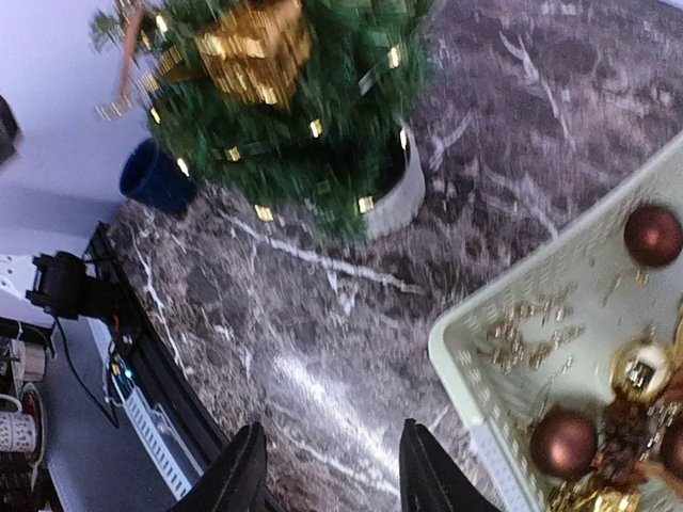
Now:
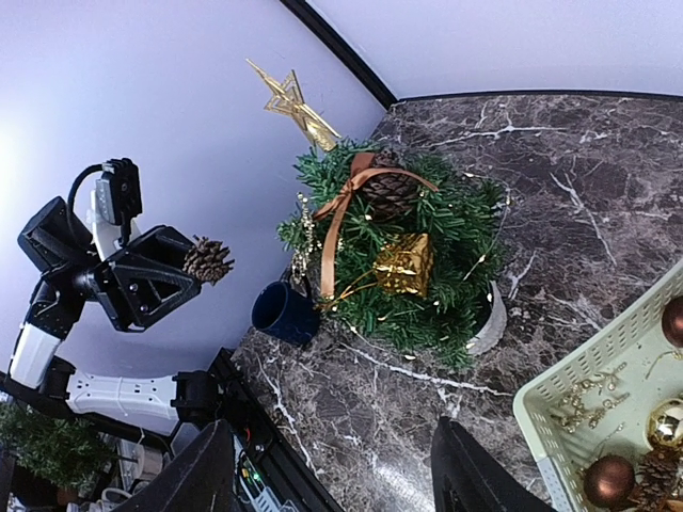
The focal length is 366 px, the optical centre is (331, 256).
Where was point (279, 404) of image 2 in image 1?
[149, 287]
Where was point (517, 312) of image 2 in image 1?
[439, 186]
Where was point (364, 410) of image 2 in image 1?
[238, 296]
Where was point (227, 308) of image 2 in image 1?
[106, 176]
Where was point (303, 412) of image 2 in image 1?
[173, 296]
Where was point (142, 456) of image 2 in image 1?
[23, 353]
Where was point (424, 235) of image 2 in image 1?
[294, 1]
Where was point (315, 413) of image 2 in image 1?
[185, 298]
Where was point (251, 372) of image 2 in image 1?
[124, 249]
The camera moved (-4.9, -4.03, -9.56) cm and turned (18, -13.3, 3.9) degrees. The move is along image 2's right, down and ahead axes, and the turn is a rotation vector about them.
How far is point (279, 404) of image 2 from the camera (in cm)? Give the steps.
Same point in image 1: (149, 287)
Lens distortion: too large to triangulate
Depth by eye ≈ 58.2 cm
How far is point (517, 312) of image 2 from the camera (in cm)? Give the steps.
Same point in image 1: (439, 186)
Lens distortion: too large to triangulate
Depth by eye ≈ 38.8 cm
